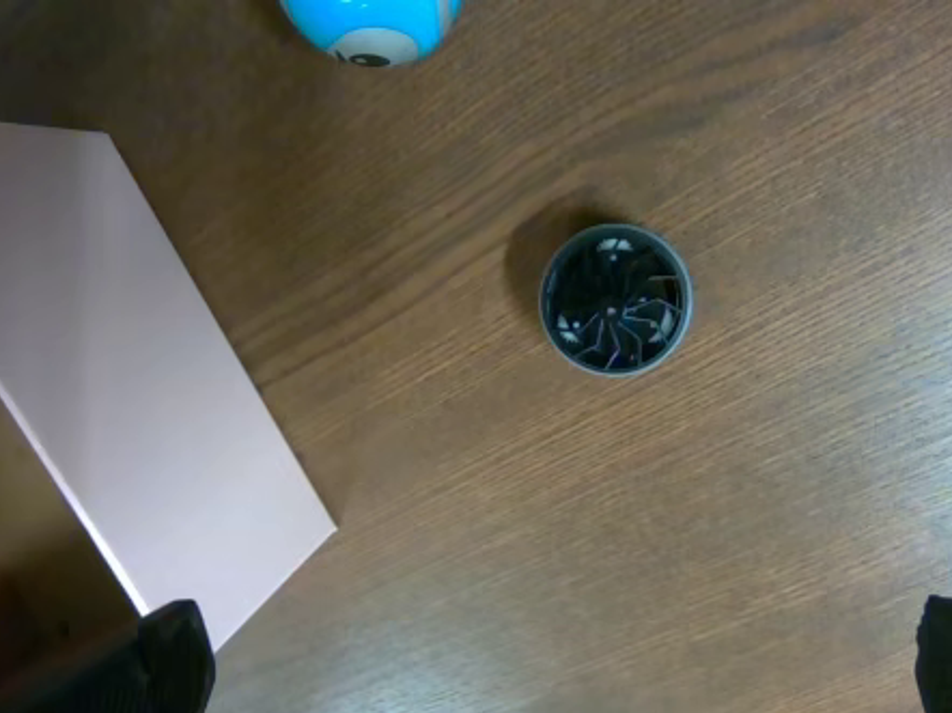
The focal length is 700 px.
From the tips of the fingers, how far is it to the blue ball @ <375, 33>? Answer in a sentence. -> The distance from the fingertips to the blue ball @ <375, 33> is 185 millimetres.
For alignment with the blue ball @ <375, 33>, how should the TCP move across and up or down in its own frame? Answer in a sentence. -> The in-plane displacement from the gripper axis to the blue ball @ <375, 33> amounts to 51 millimetres left and 80 millimetres up.
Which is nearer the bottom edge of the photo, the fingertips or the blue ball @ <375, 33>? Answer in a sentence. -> The fingertips are nearer the bottom of the photo than the blue ball @ <375, 33>.
